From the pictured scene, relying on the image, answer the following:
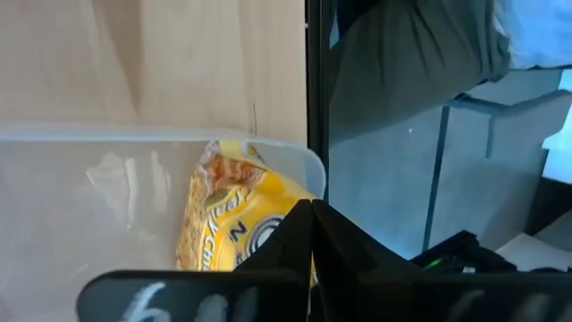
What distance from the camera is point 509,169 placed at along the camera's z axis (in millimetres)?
2217

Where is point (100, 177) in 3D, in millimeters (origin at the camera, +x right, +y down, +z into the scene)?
(-115, 9, 176)

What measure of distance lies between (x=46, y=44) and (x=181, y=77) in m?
0.068

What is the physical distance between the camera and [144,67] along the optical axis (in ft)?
0.562

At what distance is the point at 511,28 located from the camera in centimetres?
47.0

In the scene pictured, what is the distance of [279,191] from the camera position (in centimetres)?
14.1

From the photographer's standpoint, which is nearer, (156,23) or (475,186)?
(156,23)

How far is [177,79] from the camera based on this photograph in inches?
7.18

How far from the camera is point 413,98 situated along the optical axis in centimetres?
48.6

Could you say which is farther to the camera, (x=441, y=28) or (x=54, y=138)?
(x=441, y=28)

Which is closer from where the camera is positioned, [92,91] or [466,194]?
[92,91]

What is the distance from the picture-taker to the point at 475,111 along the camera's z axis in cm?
63.8

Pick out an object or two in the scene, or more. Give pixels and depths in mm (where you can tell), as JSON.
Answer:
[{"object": "clear tub", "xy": [106, 193]}, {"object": "yellow noodle packet", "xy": [234, 234], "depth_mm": 138}]

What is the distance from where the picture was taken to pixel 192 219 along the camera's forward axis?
17.4 cm

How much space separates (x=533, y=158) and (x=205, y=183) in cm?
304.6

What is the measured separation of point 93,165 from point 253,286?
178mm

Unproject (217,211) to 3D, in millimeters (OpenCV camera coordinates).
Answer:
(-37, 25, 151)

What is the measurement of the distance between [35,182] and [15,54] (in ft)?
0.222
